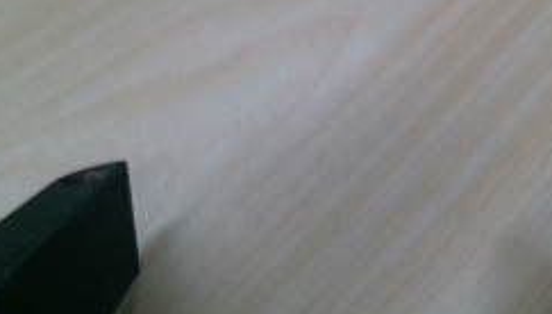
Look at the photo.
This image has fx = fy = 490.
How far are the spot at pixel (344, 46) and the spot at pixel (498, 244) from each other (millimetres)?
61
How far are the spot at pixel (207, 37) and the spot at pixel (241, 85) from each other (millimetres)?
18
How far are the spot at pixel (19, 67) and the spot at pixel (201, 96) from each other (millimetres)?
47
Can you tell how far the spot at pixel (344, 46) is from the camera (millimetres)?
127
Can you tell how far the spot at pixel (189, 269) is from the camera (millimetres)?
104
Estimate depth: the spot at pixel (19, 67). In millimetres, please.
130
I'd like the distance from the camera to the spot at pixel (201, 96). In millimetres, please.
123
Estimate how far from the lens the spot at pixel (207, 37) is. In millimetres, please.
131
